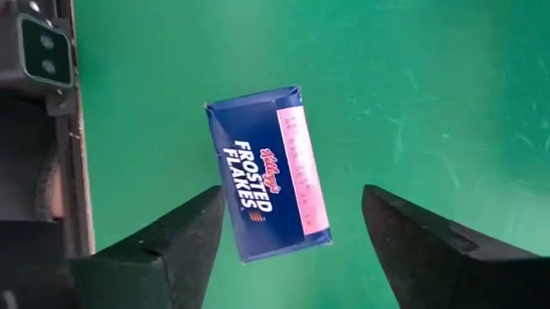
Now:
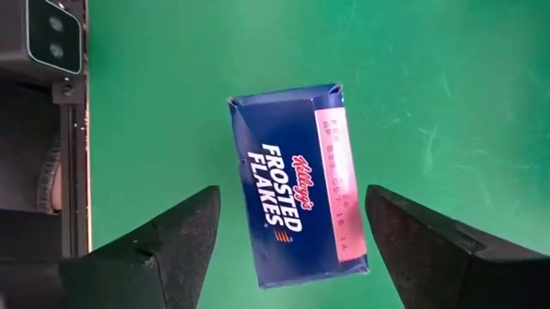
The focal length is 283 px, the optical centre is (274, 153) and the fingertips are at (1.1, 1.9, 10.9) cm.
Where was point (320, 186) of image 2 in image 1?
[285, 173]
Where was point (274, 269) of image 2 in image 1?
[252, 244]
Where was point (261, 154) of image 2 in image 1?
[234, 149]
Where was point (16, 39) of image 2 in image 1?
[12, 59]
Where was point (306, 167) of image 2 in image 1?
[272, 158]
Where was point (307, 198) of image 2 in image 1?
[275, 183]
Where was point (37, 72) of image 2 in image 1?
[32, 87]
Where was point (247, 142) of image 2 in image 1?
[222, 139]
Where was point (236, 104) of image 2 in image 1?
[211, 108]
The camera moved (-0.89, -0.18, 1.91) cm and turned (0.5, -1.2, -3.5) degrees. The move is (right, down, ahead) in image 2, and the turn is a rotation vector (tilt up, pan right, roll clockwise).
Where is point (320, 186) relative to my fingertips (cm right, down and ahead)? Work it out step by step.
Same point in image 1: (285, 173)
Lens distortion: small
With the camera's turn undone = (285, 173) rotated by (-0.5, 1.2, 3.5) degrees = (290, 176)
Shift in x = 290 - 320 = -30 px
Pixels from centre = 290 - 274 = 16 px
Depth = (focal length × move right - pixels from centre × move ahead) / shift = (283 × (-0.89) - 16 × 1.91) / (-30) = (-251.87 - 30.56) / (-30) = -282.43 / (-30) = 9.4 cm
Right of the camera = (x - centre x) × depth / focal length = (320 - 274) × 9.4 / 283 = 1.5 cm
Down from the camera = (y - centre y) × depth / focal length = (186 - 153) × 9.4 / 283 = 1.1 cm
Offset = (right, down, depth) - fingertips = (1.5, 1.1, 9.4) - (1.1, 1.9, 10.9) = (0.4, -0.8, -1.5) cm
Is that point where the fingertips would close? maybe
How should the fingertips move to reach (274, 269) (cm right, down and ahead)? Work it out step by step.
Same point in image 1: (252, 244)
Lens distortion: small
With the camera's turn undone = (252, 244) rotated by (-0.5, 1.2, 3.5) degrees = (252, 245)
Shift in y = 245 - 269 = -24 px
Pixels from centre = 245 - 153 = 92 px
Depth = (focal length × move down - pixels from centre × move ahead) / shift = (283 × (-0.18) - 92 × 1.91) / (-24) = (-50.94 - 175.72) / (-24) = -226.66 / (-24) = 9.4 cm
Right of the camera = (x - centre x) × depth / focal length = (274 - 274) × 9.4 / 283 = 0.0 cm
Down from the camera = (y - centre y) × depth / focal length = (269 - 153) × 9.4 / 283 = 3.9 cm
Offset = (right, down, depth) - fingertips = (0.0, 3.9, 9.4) - (1.1, 1.9, 10.9) = (-1.1, 2.0, -1.5) cm
Is that point where the fingertips would close? maybe
